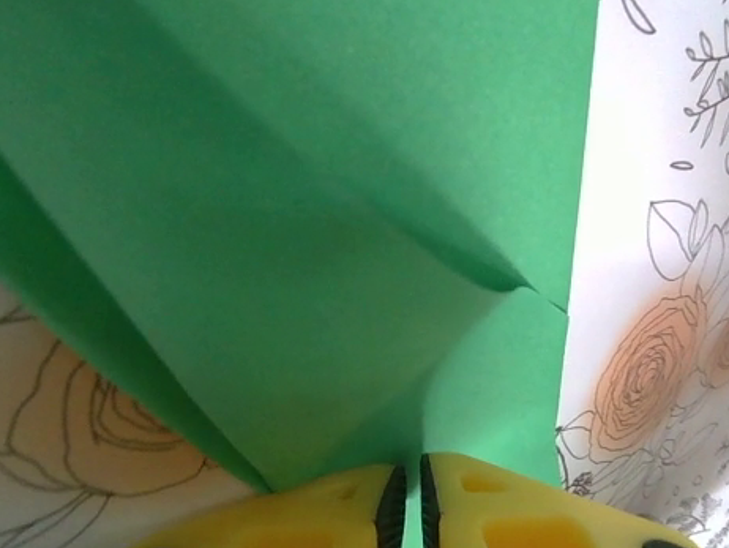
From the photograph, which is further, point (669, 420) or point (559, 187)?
point (669, 420)

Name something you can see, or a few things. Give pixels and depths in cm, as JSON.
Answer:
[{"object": "paper", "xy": [294, 158], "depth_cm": 6.6}]

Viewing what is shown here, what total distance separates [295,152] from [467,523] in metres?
0.045

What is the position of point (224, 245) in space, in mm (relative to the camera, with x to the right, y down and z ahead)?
(-15, -3, 65)

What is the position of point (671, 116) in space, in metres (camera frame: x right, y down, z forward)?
(0.052, -0.027, 0.100)

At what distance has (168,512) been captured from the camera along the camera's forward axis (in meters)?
0.073

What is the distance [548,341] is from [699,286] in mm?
50

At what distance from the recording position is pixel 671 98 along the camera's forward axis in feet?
0.322

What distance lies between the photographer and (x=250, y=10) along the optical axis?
0.057 metres

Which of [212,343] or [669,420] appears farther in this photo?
[669,420]

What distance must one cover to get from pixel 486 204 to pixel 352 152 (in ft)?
0.077

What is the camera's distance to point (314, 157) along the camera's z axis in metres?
0.067

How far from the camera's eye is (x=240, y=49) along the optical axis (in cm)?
5.8

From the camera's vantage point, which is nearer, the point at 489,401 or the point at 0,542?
the point at 0,542

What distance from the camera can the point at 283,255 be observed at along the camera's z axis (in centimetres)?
6.9

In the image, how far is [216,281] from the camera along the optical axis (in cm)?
6.6

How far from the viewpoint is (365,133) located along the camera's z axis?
0.226 feet

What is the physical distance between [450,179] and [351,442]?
0.127 feet
